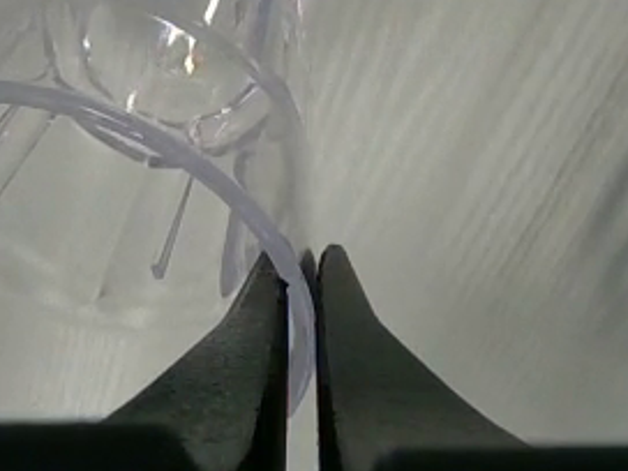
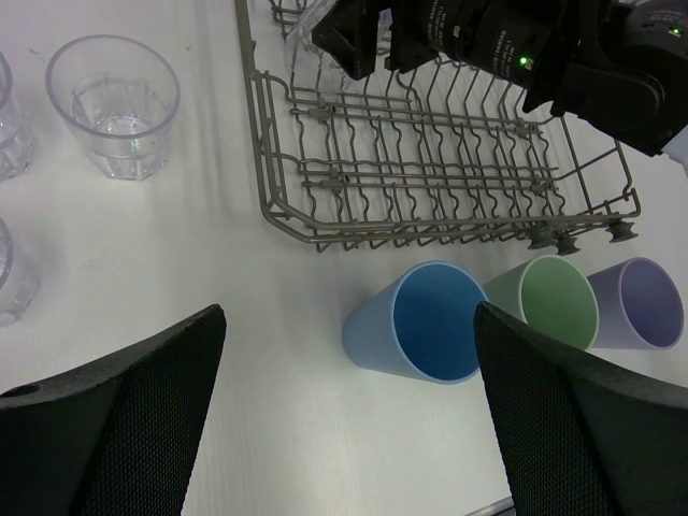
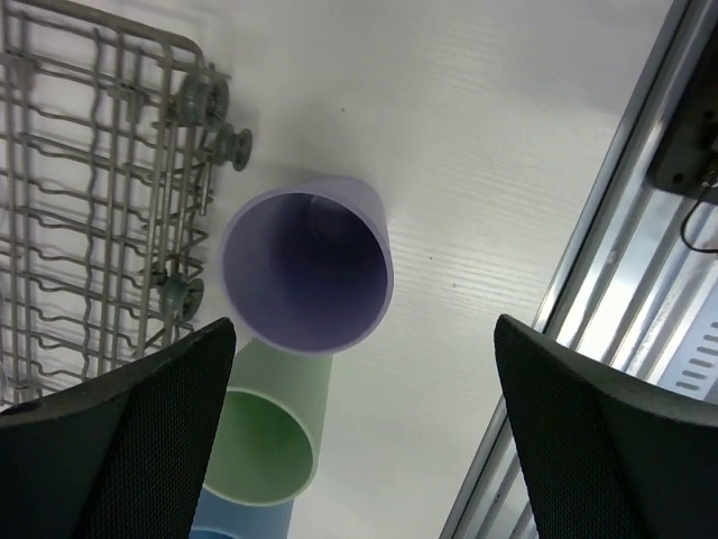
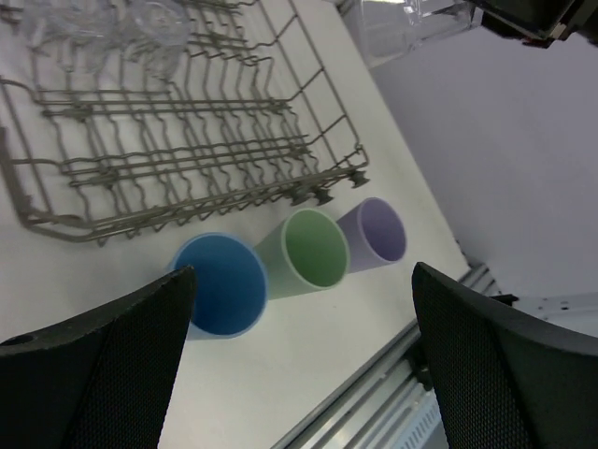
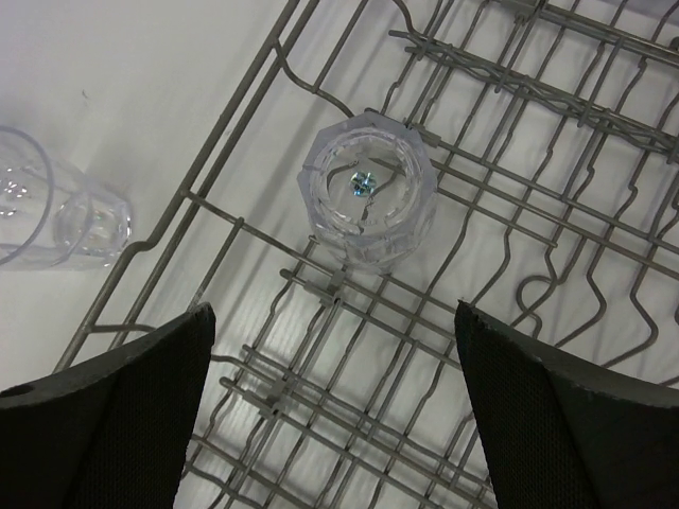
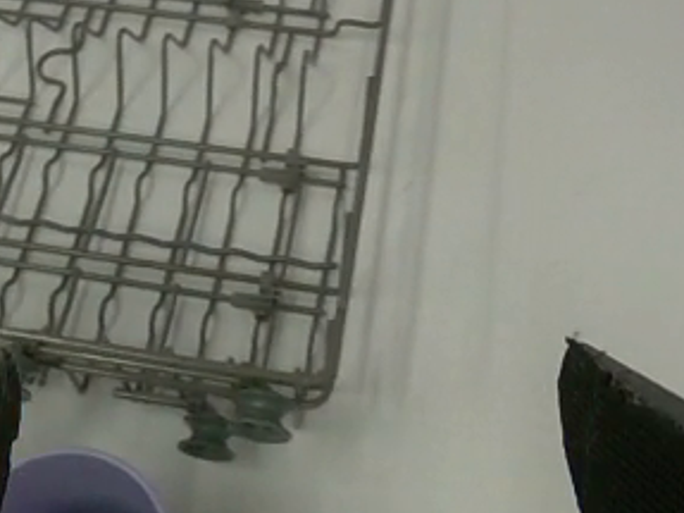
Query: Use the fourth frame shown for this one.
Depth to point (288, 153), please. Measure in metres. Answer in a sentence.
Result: The picture puts point (288, 153) at a depth of 0.577 m.
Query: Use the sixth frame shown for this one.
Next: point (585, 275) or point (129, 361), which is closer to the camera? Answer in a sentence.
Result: Comparing how far point (585, 275) and point (129, 361) are from the camera, the nearer is point (129, 361).
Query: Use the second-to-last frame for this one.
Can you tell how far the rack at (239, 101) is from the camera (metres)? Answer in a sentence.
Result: The rack at (239, 101) is at a depth of 0.231 m.
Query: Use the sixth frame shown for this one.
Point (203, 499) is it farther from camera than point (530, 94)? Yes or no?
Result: No
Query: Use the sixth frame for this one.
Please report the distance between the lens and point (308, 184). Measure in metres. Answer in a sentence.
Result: The camera sees point (308, 184) at a depth of 0.563 m.
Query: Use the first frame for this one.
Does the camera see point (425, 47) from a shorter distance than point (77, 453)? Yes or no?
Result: No
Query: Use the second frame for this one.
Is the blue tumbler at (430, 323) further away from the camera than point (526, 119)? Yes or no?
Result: No
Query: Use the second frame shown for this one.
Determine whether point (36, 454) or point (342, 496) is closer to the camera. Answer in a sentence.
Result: For point (36, 454) versus point (342, 496), closer to the camera is point (36, 454).
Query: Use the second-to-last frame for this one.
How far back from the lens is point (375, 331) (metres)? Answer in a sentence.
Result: The range from the camera to point (375, 331) is 0.279 m.
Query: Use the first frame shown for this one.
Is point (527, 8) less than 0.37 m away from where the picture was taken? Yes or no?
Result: Yes
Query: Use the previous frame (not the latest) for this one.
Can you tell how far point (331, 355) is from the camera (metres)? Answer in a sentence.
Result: From the lens, point (331, 355) is about 0.279 m away.
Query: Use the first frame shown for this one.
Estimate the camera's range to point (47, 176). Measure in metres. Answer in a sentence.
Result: Along the camera's viewing axis, point (47, 176) is 0.175 m out.
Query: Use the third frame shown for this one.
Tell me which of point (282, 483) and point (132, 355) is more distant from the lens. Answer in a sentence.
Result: Of point (282, 483) and point (132, 355), the one with the larger depth is point (132, 355).
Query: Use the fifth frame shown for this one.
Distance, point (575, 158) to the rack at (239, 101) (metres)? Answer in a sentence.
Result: The Euclidean distance from point (575, 158) to the rack at (239, 101) measures 0.224 m.
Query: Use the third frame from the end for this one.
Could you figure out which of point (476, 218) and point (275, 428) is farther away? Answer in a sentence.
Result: Between point (476, 218) and point (275, 428), the object deeper in the scene is point (476, 218).
